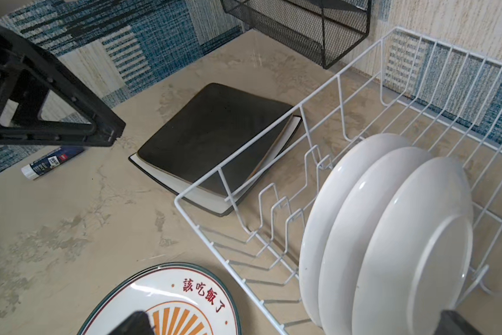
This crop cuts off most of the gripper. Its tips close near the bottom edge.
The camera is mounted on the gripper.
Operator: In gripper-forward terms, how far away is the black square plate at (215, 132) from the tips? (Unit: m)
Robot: Around 0.401 meters forward.
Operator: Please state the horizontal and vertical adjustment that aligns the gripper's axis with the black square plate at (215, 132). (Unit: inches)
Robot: Go 5.0 inches left and 3.5 inches down.
